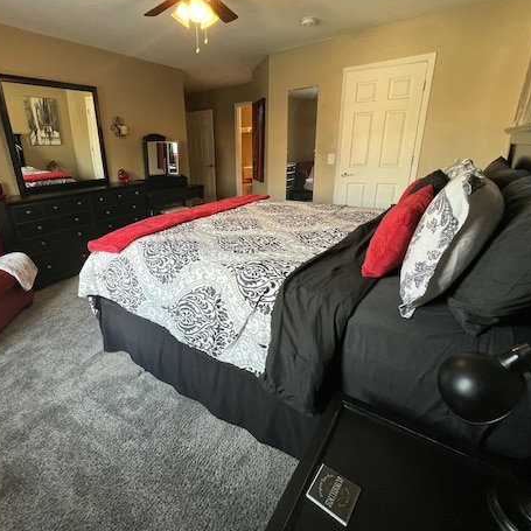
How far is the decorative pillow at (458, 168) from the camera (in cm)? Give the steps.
Edge pixels: (444, 173), (474, 162)
Physical span ≈ 17.5 cm
Span in pixels = sqrt((474 - 444)^2 + (173 - 162)^2) = 32 px
Focal length ≈ 300 px
Distance = focal length * physical span / span in pixels = 300 * 17.5 / 32 = 164.1 cm
